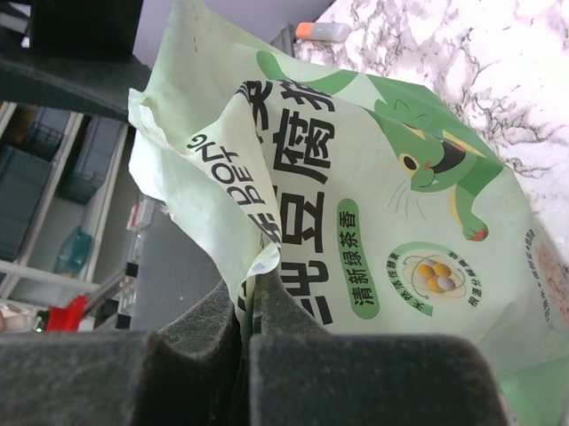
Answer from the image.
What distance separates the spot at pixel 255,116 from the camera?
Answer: I'd say 0.147 m.
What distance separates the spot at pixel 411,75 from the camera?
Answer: I'd say 0.403 m.
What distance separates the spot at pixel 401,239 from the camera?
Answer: I'd say 0.174 m.
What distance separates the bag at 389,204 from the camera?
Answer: I'd say 0.177 m.
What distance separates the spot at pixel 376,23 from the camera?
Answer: I'd say 0.483 m.
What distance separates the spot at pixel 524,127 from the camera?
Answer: I'd say 0.294 m.
